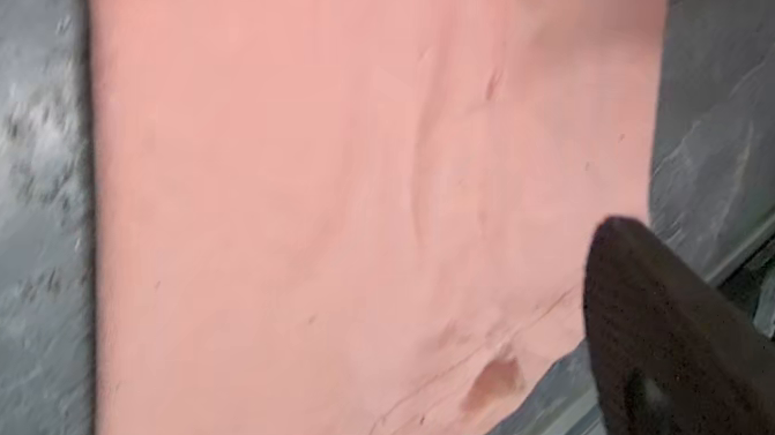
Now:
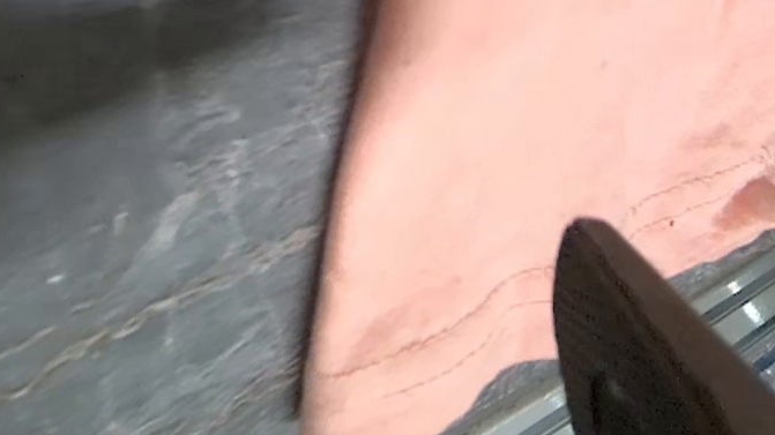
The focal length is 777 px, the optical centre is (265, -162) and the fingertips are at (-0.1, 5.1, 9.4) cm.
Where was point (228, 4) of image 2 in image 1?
out of view
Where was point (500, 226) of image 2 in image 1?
out of view
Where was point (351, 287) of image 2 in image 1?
out of view
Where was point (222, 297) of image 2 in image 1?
out of view
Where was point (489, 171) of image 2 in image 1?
[228, 433]
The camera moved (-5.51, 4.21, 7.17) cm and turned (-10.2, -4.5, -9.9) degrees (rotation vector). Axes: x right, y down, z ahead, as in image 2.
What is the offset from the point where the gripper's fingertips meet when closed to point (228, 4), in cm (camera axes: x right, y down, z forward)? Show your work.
In image 1: out of view, so can't triangulate
Depth ~ 10.3 cm
Right of the camera = (x - centre x) * depth / focal length = (228 - 265) * 10.3 / 777 = -0.5 cm
Down from the camera = (y - centre y) * depth / focal length = (4 - (-162)) * 10.3 / 777 = 2.2 cm
Offset = (right, down, depth) - fingertips = (-0.5, 2.2, 10.3) - (-0.1, 5.1, 9.4) = (-0.4, -2.9, 0.9) cm
Between the fingers? no
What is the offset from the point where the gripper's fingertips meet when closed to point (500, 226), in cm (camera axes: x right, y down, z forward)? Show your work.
In image 1: out of view, so can't triangulate
Depth ~ 15.3 cm
Right of the camera ~ 4.6 cm
Down from the camera ~ 7.2 cm
Offset = (right, down, depth) - fingertips = (4.6, 7.2, 15.3) - (-0.1, 5.1, 9.4) = (4.7, 2.1, 5.9) cm
Between the fingers? no
